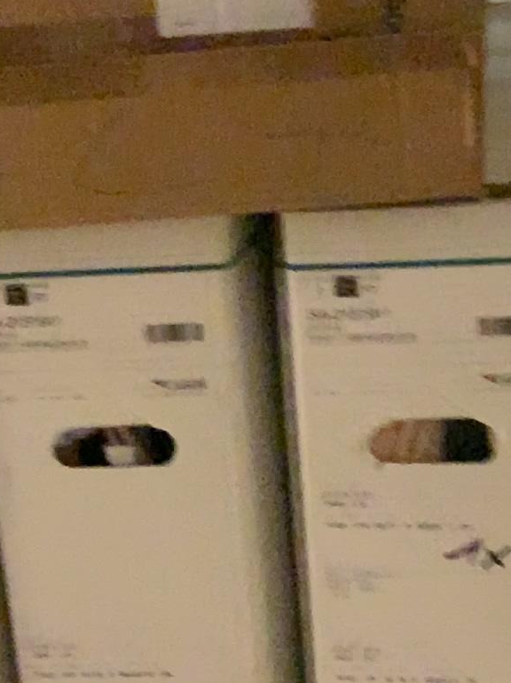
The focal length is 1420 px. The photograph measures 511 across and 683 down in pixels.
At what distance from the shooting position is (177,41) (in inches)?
34.9

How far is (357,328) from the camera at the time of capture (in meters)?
1.00

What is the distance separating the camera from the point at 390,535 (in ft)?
3.42

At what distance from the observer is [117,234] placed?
38.3 inches

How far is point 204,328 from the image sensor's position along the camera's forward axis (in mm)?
1010

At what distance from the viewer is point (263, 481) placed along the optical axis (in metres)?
1.06

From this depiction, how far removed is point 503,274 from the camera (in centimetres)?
97

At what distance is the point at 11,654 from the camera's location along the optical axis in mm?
1128
